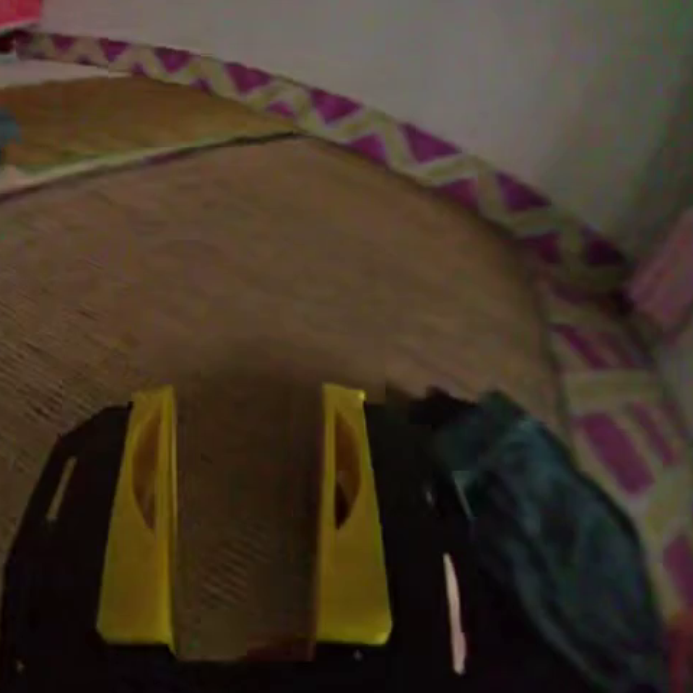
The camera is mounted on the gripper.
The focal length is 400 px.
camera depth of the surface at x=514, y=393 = 2.7 ft
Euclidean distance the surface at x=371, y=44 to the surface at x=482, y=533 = 8.4 ft
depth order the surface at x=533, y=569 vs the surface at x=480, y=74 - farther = the surface at x=480, y=74
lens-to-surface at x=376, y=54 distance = 6.9 ft
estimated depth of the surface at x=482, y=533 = 1.4 ft
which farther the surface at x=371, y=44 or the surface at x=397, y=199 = the surface at x=371, y=44
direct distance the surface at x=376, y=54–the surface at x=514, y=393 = 7.2 ft
